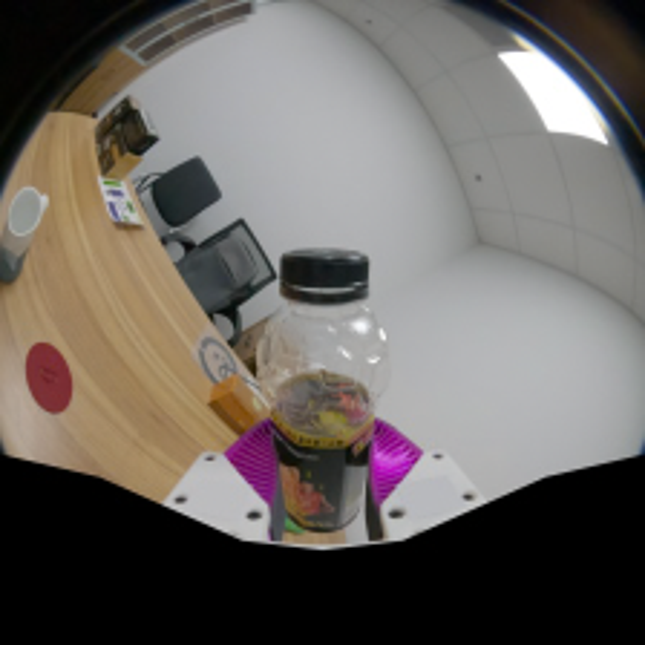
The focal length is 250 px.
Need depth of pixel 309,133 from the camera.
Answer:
The depth is 1.42 m.
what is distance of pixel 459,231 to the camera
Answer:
I'd say 1.90 m.
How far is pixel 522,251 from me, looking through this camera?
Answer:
That's 1.47 m.
